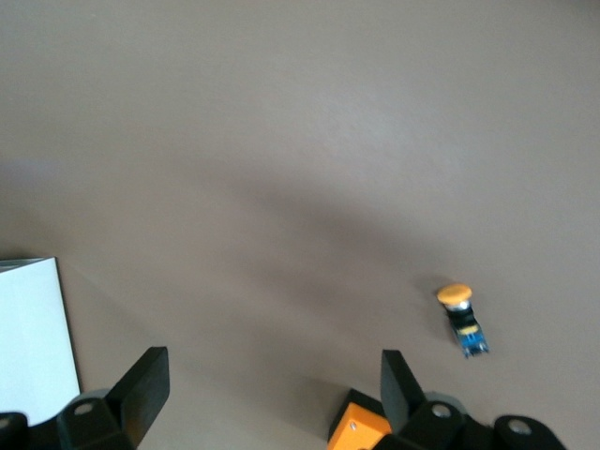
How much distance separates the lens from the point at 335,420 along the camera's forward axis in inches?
19.77

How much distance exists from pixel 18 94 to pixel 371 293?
54.1cm

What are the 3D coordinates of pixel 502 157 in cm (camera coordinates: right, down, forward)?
(22.8, -7.8, 41.2)

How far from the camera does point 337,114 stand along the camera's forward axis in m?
0.430

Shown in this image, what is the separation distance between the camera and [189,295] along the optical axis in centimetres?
50.2

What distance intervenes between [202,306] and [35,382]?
23.7 centimetres

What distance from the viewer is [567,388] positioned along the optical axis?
0.449 m

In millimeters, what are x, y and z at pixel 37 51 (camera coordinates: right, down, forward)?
(-347, -229, 470)

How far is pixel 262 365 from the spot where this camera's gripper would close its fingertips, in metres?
0.370

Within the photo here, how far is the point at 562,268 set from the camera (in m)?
0.424

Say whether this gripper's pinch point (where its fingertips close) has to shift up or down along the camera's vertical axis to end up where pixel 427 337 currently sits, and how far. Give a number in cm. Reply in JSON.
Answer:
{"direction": "down", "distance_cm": 8.3}

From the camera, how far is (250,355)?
0.505 m

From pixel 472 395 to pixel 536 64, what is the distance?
15.96 inches

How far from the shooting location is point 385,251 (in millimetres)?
451

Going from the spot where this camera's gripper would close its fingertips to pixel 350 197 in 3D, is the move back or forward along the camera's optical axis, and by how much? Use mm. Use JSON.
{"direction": "forward", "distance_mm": 282}

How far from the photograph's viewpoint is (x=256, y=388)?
513mm

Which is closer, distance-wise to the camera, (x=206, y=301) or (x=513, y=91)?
(x=513, y=91)

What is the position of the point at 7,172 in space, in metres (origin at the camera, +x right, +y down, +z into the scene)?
(-0.418, -0.077, 0.508)

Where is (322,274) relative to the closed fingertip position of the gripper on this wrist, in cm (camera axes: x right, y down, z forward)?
(3.6, 0.2, 30.5)

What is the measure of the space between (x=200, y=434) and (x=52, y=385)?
219 mm

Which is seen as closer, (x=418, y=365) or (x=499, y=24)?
(x=499, y=24)

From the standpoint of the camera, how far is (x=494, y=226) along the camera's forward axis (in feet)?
1.400

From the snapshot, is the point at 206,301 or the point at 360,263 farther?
the point at 206,301

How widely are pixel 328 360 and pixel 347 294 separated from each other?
0.098m

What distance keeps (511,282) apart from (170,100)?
478 millimetres
